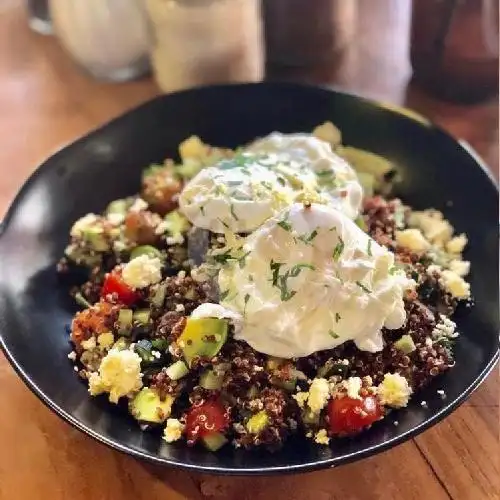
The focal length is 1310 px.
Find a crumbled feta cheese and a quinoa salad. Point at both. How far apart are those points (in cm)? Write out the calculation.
Crumbled feta cheese: at (117, 375), depth ≈ 57.0 cm
Quinoa salad: at (265, 293), depth ≈ 57.4 cm
Difference across the image ≈ 7.3 cm
Depth difference = 57.4 - 57.0 = 0.4 cm
Straight-line distance = sqrt(difference across the image^2 + depth difference^2) = sqrt(7.3^2 + 0.4^2) = 7.3 cm
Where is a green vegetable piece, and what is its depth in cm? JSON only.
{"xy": [202, 337], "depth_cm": 57.0}
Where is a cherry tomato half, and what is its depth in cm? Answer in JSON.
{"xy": [353, 414], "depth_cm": 54.9}
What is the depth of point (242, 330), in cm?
57.3
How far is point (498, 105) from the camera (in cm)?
75.1
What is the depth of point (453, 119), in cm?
74.7
